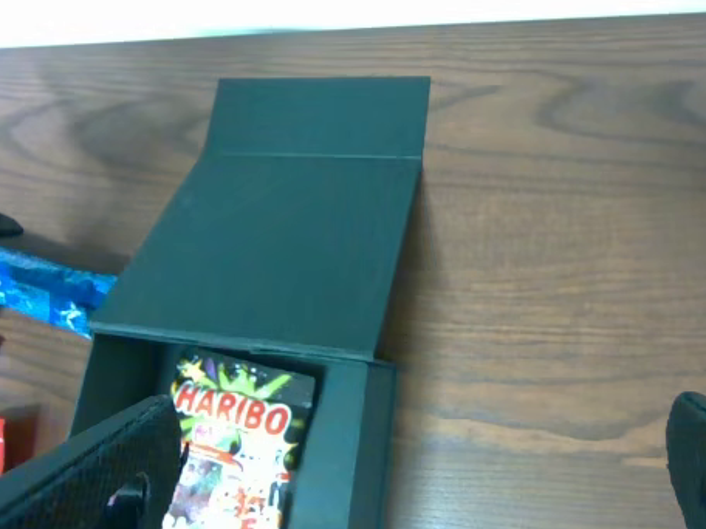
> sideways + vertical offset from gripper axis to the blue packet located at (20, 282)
31.3 cm left, 11.4 cm down.
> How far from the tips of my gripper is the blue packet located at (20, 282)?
43.0 cm.
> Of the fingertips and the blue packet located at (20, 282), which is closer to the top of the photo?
The blue packet located at (20, 282).
